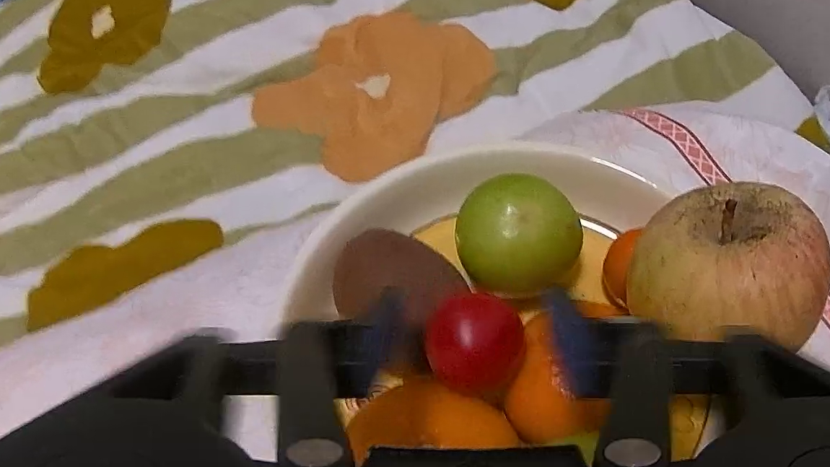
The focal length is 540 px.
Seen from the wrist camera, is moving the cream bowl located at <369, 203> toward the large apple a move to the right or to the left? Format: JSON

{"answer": "right"}

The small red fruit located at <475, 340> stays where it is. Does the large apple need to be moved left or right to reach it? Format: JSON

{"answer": "left"}

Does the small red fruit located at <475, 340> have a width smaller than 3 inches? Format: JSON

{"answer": true}

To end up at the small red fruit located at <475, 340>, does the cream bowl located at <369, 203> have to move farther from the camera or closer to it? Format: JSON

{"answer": "closer"}

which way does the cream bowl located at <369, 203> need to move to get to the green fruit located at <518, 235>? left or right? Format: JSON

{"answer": "right"}

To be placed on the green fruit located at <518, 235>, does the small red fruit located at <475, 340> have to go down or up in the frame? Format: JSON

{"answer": "up"}

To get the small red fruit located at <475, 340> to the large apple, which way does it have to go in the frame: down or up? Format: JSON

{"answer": "up"}

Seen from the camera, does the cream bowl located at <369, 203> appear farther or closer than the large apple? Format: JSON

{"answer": "farther"}

